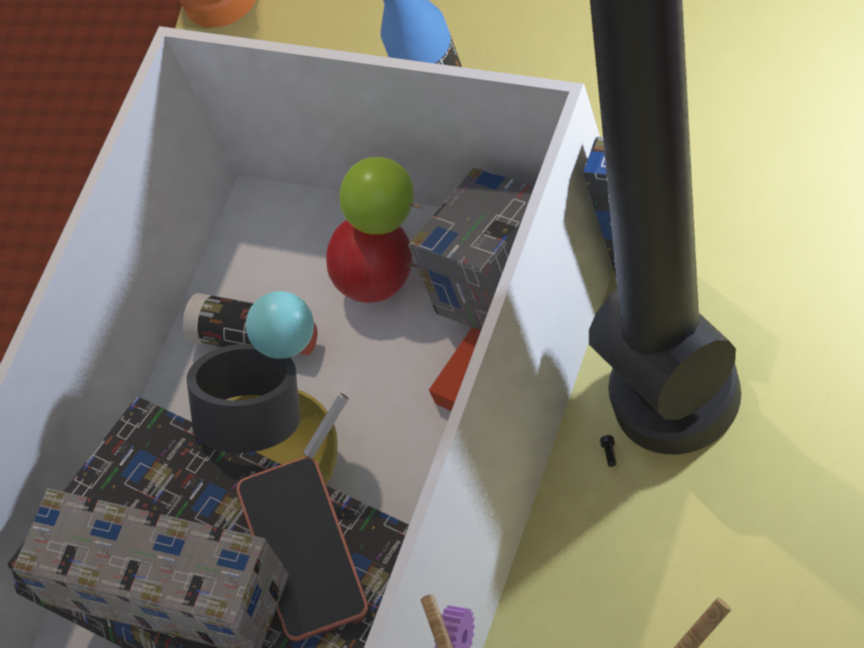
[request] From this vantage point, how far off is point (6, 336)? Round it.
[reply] 3.3 metres
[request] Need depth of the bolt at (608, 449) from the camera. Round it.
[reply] 2.0 metres
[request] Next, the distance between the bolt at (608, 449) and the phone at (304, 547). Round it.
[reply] 0.3 metres
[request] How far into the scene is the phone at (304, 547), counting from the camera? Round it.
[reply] 1.9 metres
